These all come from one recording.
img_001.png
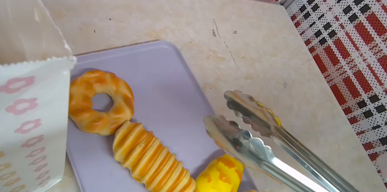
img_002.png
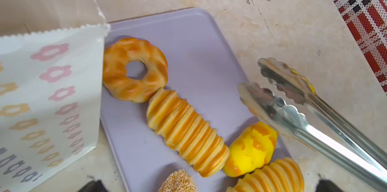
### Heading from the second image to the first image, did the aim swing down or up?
up

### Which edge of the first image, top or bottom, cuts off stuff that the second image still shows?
bottom

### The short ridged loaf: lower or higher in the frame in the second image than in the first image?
higher

